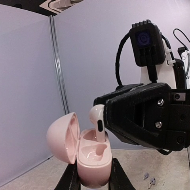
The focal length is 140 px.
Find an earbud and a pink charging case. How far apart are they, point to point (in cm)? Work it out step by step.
Earbud: at (97, 116), depth ≈ 9.0 cm
Pink charging case: at (93, 162), depth ≈ 7.1 cm
Gap in the image plane ≈ 2.3 cm
Depth gap = 9.0 - 7.1 = 1.9 cm
Total distance = sqrt(gap in the image plane^2 + depth gap^2) = sqrt(2.3^2 + 1.9^2) = 3.0 cm
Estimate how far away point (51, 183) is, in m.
0.49
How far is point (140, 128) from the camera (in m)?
0.11
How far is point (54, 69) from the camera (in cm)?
91.0
